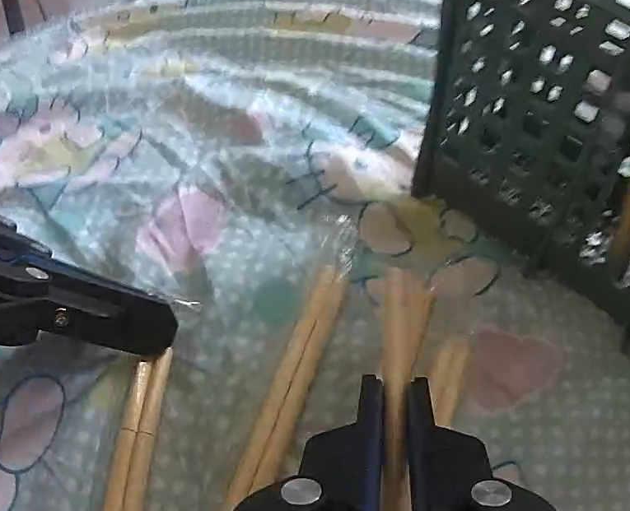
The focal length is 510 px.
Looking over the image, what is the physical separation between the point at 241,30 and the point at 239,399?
244 mm

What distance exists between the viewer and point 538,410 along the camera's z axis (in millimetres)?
144

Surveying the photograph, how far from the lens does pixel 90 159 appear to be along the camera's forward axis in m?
0.223

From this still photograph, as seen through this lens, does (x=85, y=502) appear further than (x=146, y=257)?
No

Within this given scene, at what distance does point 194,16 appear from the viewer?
1.052 feet

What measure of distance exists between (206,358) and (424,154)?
113mm

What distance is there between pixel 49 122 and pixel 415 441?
253 mm

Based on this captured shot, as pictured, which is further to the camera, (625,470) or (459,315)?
(459,315)

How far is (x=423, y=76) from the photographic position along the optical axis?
270mm

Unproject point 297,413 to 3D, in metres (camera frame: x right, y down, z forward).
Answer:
(-0.006, 0.047, 0.146)

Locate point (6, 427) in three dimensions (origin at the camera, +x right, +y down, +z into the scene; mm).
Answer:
(-105, 55, 139)

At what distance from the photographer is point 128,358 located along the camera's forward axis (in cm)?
15.7

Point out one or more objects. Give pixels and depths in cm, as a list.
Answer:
- green utensil basket (571, 89): 13.2 cm

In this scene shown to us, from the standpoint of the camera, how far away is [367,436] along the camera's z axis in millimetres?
92

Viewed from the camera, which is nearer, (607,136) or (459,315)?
(607,136)

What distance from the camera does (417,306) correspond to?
170mm

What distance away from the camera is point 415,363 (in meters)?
0.156

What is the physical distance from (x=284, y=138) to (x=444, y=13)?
9.4 centimetres
